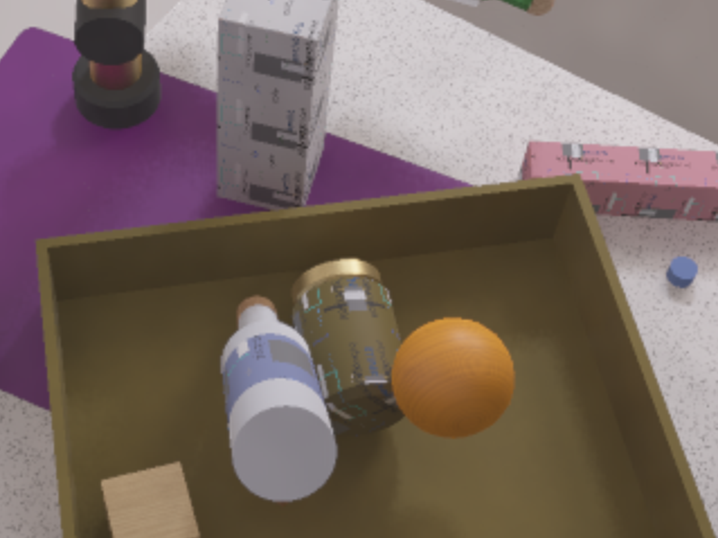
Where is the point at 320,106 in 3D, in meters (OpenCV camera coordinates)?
(-0.028, -0.121, 1.030)

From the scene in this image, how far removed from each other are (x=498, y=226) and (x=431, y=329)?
0.609ft

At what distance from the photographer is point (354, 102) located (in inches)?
45.36

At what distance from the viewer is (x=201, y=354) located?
100.7 cm

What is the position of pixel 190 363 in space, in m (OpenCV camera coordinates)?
(-0.123, 0.069, 1.002)

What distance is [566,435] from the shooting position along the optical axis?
0.998 m

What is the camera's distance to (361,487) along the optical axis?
0.962m

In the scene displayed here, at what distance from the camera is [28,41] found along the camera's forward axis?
3.803 feet

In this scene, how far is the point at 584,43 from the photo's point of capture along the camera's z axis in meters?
1.448

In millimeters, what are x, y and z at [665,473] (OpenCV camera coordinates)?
(199, 133, 934)

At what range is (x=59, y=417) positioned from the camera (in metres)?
0.890

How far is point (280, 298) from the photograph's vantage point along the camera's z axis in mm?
1039

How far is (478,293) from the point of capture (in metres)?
1.056
